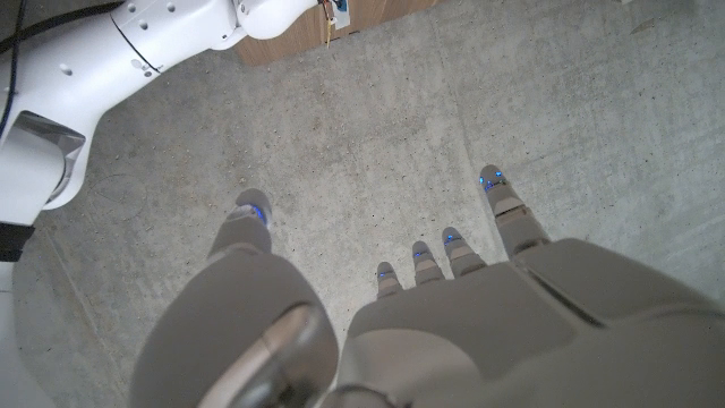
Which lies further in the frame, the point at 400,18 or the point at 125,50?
the point at 400,18

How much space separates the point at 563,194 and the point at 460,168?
0.39 m

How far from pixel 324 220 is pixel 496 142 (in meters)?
0.60

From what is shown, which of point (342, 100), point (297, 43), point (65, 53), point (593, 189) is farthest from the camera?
point (593, 189)

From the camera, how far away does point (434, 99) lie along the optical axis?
77.4 cm

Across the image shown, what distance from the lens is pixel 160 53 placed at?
0.975ft

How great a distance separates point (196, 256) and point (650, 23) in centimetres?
162.8

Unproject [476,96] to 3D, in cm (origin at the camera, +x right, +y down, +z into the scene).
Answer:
(35.5, -34.7, 79.1)

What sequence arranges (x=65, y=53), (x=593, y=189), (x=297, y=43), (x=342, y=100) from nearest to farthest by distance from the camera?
(x=65, y=53), (x=297, y=43), (x=342, y=100), (x=593, y=189)

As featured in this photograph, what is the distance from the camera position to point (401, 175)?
30.62 inches

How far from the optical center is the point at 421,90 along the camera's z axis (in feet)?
2.51

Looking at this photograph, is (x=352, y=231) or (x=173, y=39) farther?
(x=352, y=231)

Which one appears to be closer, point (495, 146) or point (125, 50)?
point (125, 50)

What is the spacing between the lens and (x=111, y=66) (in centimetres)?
28.2

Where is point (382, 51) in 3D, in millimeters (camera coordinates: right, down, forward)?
(55, -448, 741)

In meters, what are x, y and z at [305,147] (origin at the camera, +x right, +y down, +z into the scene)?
(-0.171, -0.184, 0.733)

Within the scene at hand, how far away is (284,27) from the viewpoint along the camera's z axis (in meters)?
0.34

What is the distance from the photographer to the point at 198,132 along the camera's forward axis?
69.4 cm

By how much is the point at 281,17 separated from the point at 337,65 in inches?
17.39

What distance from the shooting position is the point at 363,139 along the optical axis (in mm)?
754

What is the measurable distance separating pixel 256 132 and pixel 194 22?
1.427 ft

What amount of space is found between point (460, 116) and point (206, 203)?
0.80 m

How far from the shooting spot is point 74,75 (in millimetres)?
273
